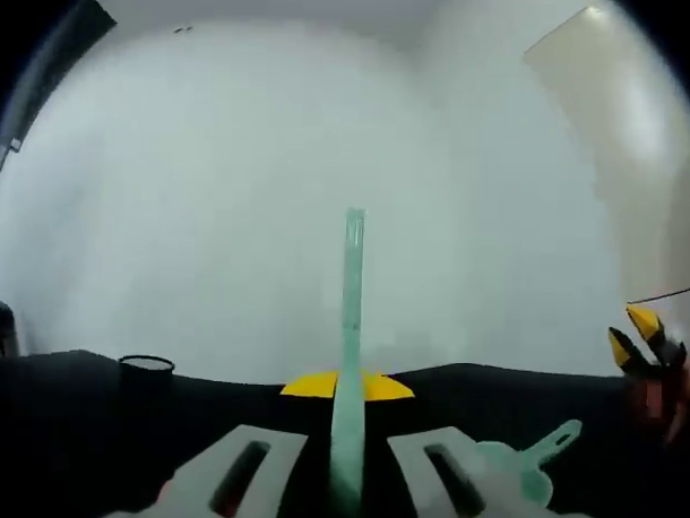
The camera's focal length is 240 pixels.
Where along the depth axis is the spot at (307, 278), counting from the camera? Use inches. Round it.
roughly 23 in

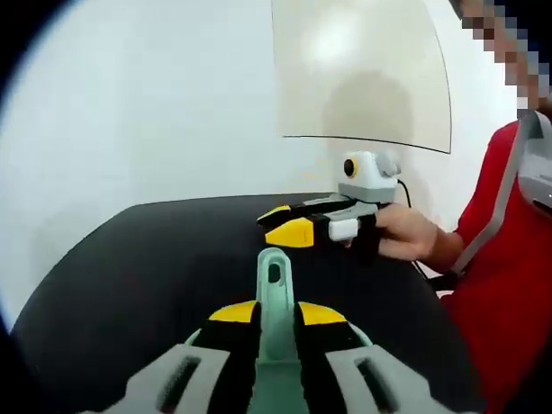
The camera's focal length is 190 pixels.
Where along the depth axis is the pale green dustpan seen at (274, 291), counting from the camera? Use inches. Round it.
roughly 5 in

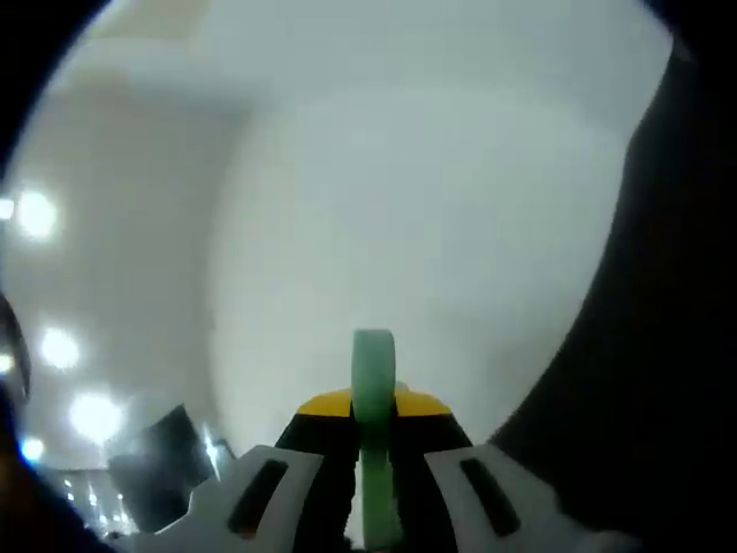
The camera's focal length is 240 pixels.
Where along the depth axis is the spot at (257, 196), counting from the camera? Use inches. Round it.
roughly 35 in

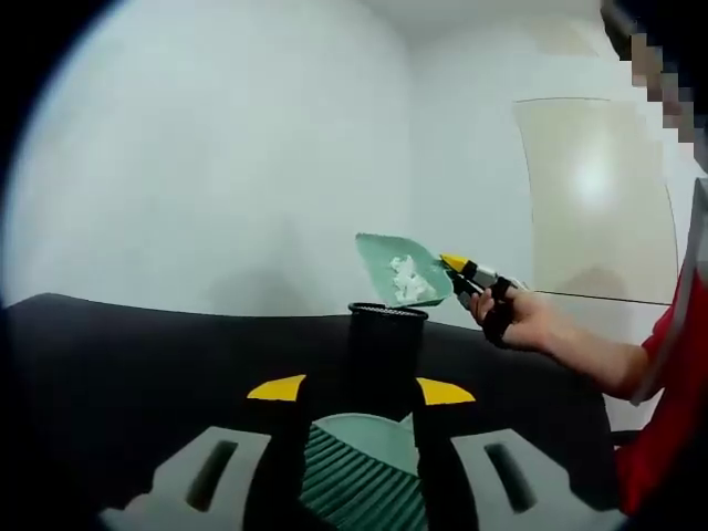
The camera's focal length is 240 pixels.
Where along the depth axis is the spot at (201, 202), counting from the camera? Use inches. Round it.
roughly 17 in

